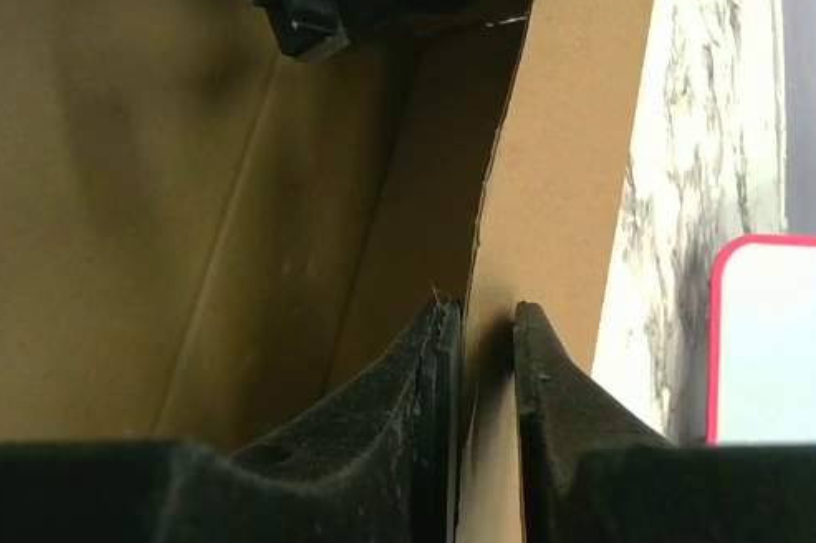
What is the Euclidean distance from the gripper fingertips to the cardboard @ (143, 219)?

Approximately 83 mm.

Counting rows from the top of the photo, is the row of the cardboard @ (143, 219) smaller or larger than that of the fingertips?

Smaller.

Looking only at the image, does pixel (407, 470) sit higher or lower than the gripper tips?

Lower.

